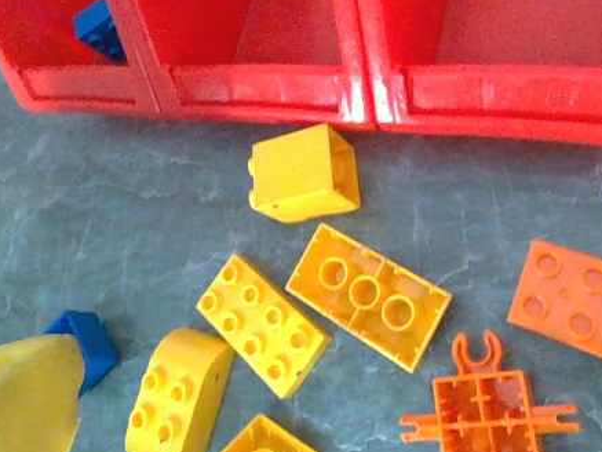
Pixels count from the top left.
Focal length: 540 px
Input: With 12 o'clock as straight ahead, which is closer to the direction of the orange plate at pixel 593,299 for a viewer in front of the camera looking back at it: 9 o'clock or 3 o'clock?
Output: 9 o'clock
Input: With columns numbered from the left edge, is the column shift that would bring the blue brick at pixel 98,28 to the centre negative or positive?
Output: positive
